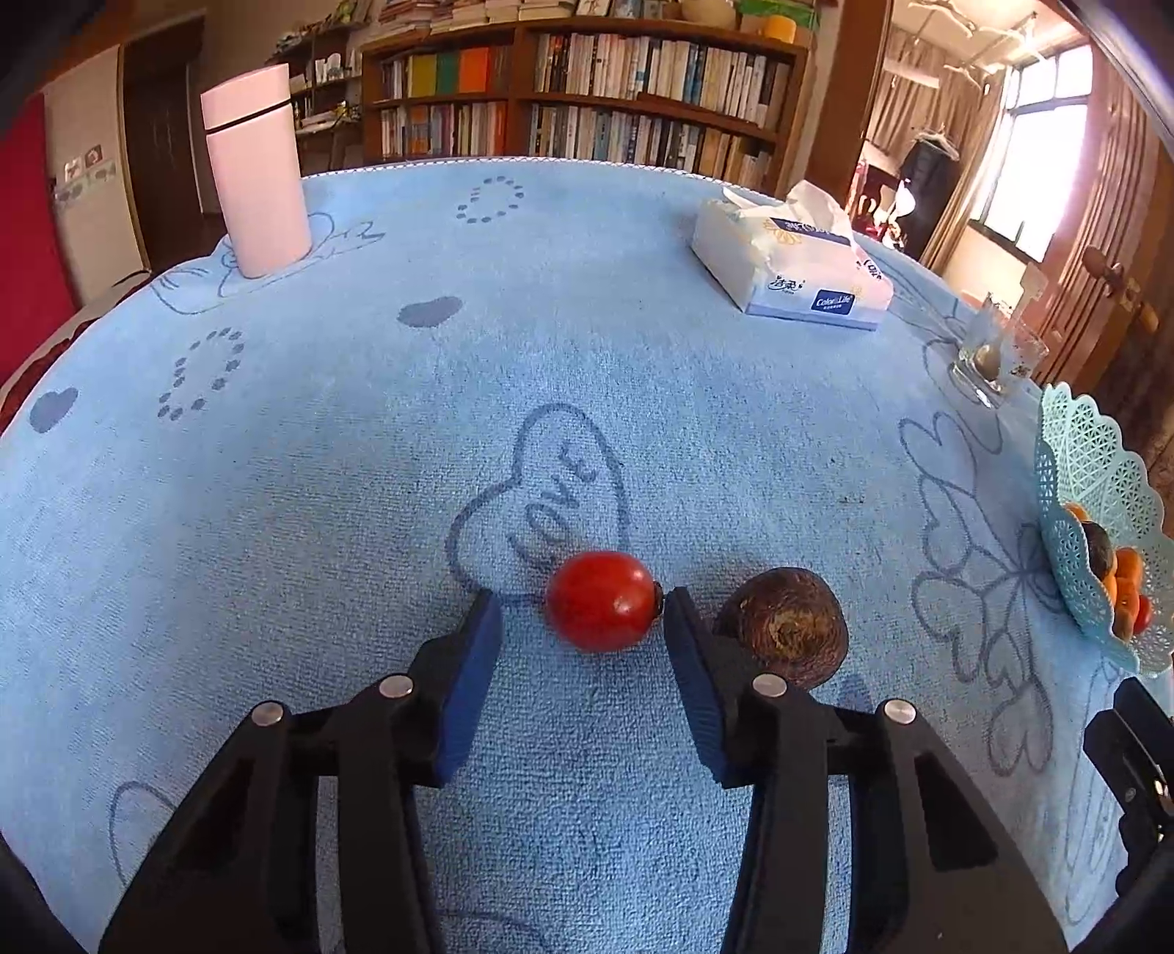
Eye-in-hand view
Query: What does the small red tomato seen at (601, 597) measure across? Reply in plain English.
Result: 3.1 cm, roughly.
Query: So how far away from us is the brown wrinkled fruit seen at (784, 614) in this picture? Reply in plain English.
Result: 11.3 cm, roughly.
Query: I want to know how far the small red tomato seen at (601, 597) is from the camera. Reply in plain English.
Result: Somewhere near 10.9 cm.
